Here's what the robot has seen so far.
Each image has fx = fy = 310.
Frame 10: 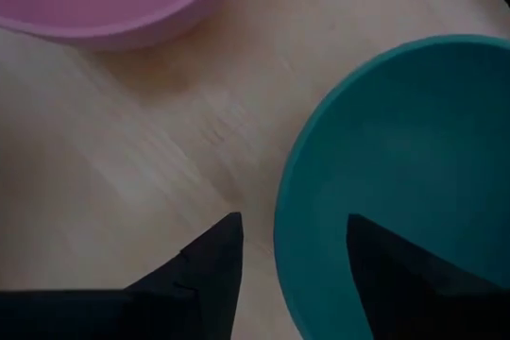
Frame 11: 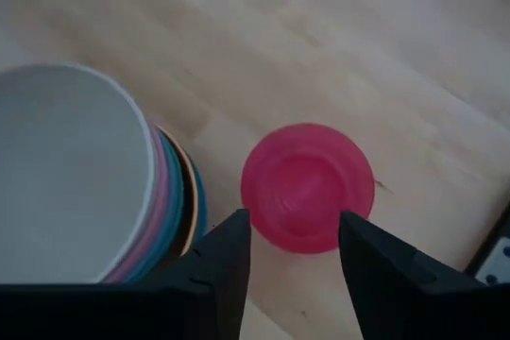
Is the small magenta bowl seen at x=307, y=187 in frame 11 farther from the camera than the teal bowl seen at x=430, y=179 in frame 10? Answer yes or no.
yes

